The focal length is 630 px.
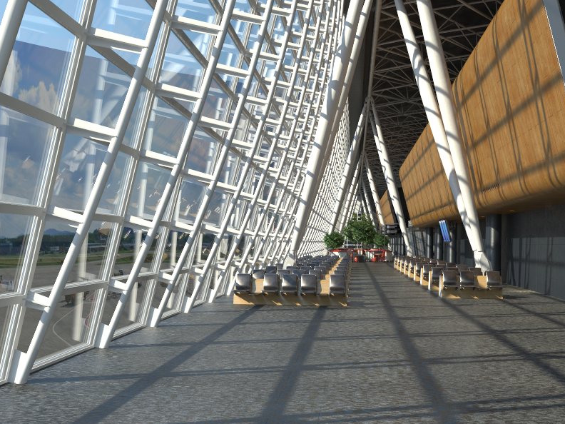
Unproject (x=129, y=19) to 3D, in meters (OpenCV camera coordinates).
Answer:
(-2.18, -2.72, 9.06)

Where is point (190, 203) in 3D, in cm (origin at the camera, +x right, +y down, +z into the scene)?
(-214, -18, 1449)

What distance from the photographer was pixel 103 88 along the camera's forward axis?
873cm

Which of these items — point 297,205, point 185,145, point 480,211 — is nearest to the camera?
point 185,145

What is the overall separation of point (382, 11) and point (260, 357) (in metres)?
30.9

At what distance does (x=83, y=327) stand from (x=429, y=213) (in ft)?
109

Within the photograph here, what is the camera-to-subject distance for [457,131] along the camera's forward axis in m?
24.2

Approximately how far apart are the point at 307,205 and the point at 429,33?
25.4 ft

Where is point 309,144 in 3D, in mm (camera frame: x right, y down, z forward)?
(1089, -2765, 26427)

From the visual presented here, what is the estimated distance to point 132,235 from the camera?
36.7 ft

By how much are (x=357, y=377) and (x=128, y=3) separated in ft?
19.7

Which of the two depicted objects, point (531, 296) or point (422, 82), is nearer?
point (531, 296)

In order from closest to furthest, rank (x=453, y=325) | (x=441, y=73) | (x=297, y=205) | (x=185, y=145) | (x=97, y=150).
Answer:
(x=97, y=150) → (x=185, y=145) → (x=453, y=325) → (x=441, y=73) → (x=297, y=205)

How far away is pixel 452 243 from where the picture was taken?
39845mm

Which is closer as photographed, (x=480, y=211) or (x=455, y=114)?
(x=455, y=114)

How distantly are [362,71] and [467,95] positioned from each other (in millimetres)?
24667

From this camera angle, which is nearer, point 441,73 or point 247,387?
point 247,387

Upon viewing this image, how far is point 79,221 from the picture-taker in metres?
7.60

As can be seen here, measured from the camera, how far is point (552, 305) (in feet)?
60.2

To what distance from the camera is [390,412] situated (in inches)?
257

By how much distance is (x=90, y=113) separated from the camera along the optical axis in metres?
8.52

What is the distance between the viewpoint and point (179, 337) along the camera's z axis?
11591mm

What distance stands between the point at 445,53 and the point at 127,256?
46305 mm
